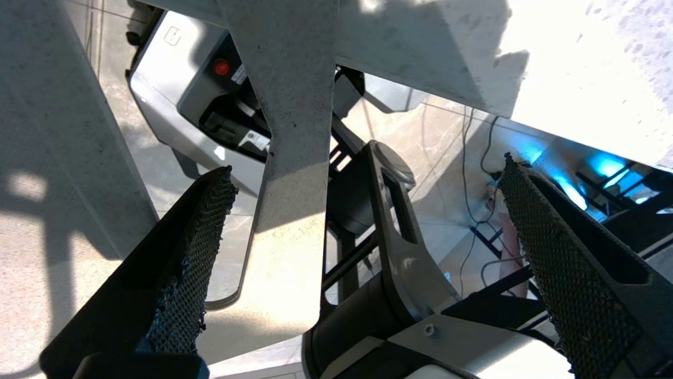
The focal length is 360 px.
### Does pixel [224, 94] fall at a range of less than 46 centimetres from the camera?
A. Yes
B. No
B

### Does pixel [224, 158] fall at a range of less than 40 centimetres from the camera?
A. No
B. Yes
A

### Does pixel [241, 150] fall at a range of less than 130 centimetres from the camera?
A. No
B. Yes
B

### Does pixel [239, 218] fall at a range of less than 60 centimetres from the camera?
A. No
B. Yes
A

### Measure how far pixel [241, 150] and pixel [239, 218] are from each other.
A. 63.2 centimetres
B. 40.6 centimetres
A

